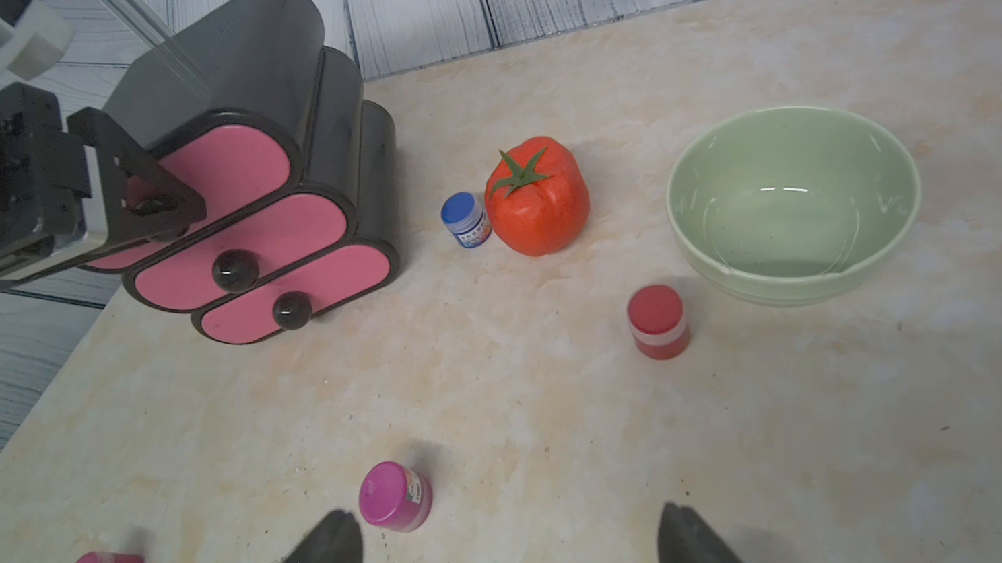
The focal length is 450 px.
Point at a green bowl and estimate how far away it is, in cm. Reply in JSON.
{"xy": [882, 220], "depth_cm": 22.5}
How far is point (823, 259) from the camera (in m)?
0.255
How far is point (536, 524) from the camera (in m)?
0.254
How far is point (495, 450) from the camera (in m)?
0.286
